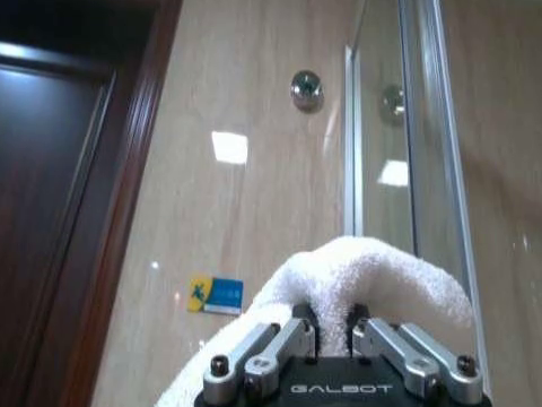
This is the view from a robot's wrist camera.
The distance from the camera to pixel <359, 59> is 111.6 cm.
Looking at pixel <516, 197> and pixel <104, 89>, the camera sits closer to pixel <516, 197>.
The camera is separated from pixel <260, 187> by 102.2 cm.
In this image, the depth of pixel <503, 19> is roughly 113.6 cm.
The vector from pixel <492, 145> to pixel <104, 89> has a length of 120.8 cm.
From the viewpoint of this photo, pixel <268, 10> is 128.3 cm away.
